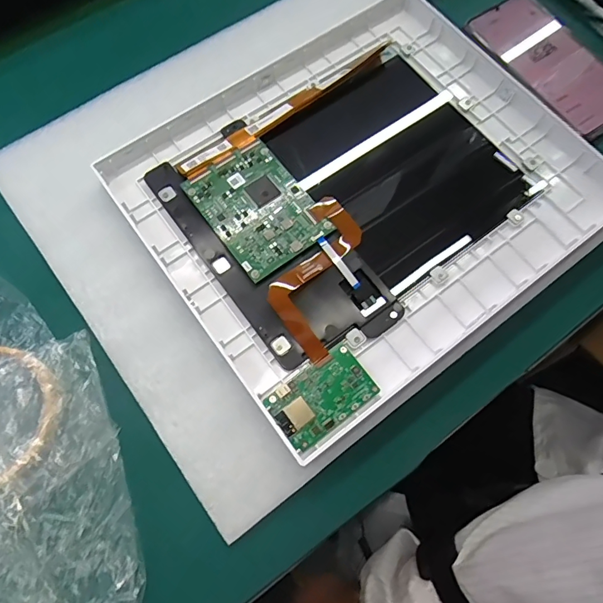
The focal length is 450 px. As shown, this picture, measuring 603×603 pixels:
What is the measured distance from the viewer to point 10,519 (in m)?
0.25

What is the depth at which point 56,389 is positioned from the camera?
0.28m

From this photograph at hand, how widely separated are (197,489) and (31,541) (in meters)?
0.09

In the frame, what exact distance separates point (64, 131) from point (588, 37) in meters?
0.45

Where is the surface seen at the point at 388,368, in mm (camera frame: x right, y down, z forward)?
(56, 43, 290)

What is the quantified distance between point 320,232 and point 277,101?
12.3 centimetres

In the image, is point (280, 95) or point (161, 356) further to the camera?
point (280, 95)

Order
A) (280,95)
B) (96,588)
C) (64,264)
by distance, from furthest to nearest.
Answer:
(280,95) > (64,264) > (96,588)

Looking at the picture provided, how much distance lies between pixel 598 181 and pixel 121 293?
353 millimetres

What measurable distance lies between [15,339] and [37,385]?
36mm

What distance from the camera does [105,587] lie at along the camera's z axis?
252 millimetres

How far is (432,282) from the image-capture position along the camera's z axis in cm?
31.1

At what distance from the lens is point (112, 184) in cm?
32.7

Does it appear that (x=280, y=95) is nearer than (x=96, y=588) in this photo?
No

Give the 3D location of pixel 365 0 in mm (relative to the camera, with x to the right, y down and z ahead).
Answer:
(56, -266, 391)

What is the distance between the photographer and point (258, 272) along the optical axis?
30.0 cm

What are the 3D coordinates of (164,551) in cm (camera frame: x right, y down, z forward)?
(-8.0, 14.6, 26.0)

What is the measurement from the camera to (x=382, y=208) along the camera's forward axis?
4.093 ft

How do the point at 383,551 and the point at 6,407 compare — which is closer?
the point at 6,407

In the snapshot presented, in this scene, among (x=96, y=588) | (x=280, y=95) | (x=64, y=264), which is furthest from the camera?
(x=280, y=95)

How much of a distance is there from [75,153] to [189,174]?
9.5 cm

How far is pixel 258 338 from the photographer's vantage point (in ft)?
0.96

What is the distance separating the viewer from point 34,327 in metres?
0.29
